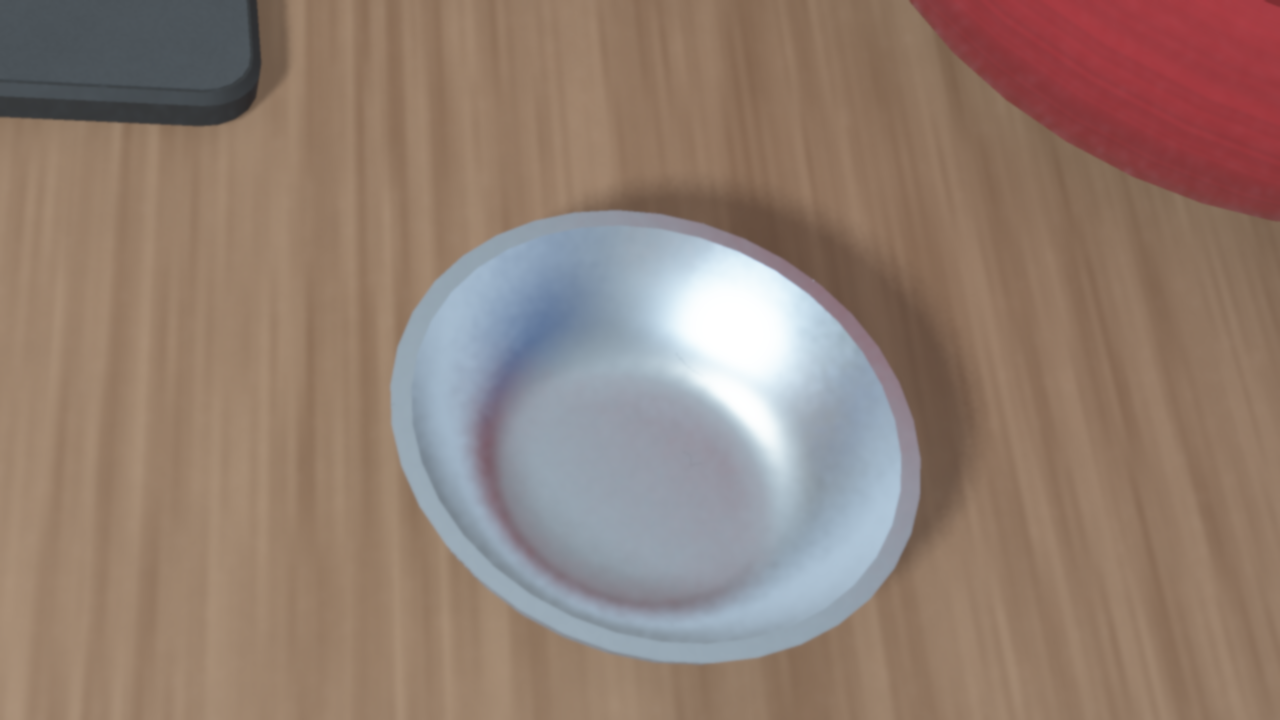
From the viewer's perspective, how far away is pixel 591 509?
1.184ft

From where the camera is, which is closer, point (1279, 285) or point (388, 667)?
point (388, 667)

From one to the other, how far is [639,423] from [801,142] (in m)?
0.074

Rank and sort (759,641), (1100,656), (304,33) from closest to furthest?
(759,641) < (1100,656) < (304,33)

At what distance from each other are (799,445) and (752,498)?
0.46 inches

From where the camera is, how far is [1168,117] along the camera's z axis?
36.8 cm

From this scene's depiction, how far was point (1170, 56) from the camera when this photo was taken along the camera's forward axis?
1.164ft

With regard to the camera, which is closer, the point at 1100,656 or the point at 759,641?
the point at 759,641

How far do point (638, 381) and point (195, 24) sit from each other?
0.308 feet

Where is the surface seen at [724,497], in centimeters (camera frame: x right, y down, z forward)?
(1.3, 2.1, 36.8)

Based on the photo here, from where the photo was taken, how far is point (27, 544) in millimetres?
340

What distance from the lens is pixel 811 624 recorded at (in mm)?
338

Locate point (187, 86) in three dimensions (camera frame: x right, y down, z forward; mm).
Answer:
(-72, -43, 386)

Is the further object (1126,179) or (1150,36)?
(1126,179)

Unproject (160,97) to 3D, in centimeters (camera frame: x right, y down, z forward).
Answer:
(-7.6, -4.2, 38.4)

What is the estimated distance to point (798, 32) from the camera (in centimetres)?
43.8

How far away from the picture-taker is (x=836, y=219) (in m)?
0.413

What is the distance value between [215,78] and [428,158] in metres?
0.037

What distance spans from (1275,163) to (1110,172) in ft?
0.223

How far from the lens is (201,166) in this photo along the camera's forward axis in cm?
38.7

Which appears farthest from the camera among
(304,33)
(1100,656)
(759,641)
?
(304,33)

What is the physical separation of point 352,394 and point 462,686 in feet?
0.169

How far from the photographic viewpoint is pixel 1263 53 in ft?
1.137
